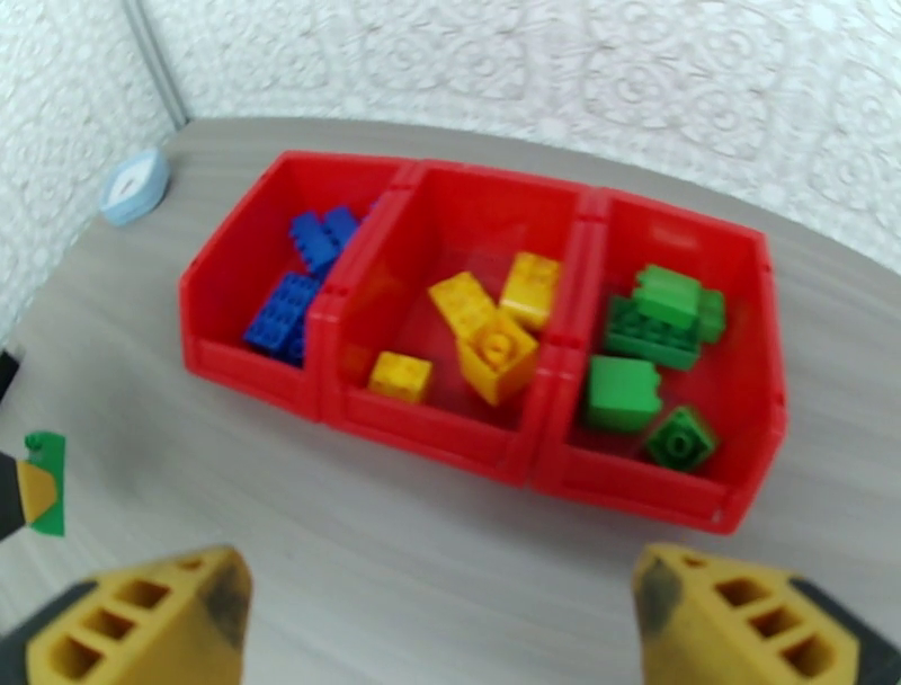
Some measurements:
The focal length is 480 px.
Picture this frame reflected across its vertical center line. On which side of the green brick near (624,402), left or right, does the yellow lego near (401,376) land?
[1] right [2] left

[1]

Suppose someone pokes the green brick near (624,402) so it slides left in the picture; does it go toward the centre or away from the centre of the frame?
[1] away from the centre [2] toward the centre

[2]

